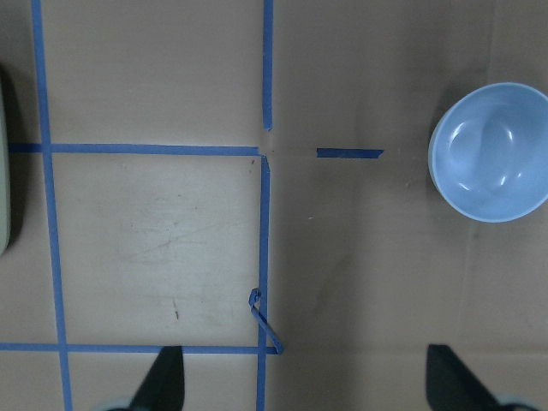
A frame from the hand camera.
lateral offset of the blue bowl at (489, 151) from the gripper fingers?
right by 222 mm
How far to go forward till I'm level with the blue bowl?
285 mm
which way in the cam pic up or down so the jaws face the blue bowl
up
